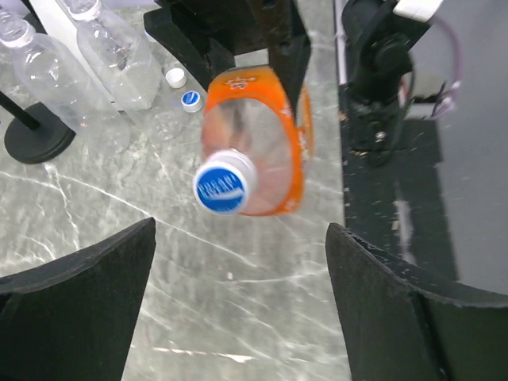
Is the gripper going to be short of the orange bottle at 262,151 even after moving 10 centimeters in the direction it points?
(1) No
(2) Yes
(1) No
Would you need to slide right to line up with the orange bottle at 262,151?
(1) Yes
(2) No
(1) Yes
